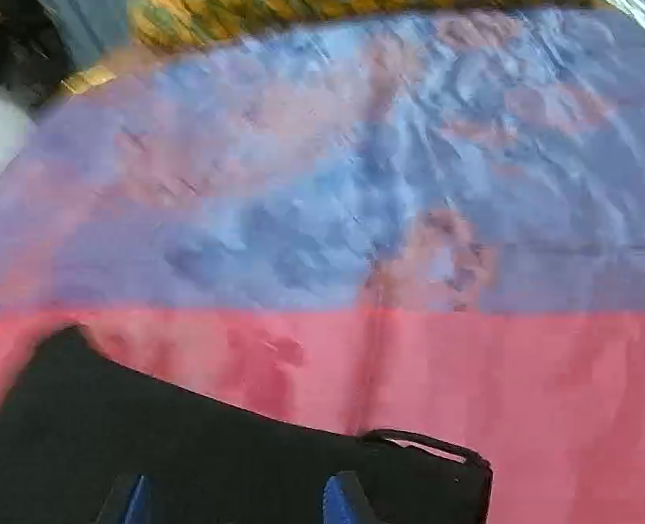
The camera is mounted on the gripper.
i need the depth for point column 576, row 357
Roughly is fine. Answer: Around 24 cm
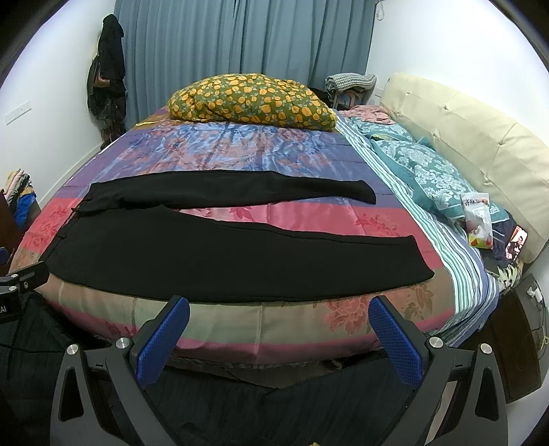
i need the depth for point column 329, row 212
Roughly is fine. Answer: Around 51 cm
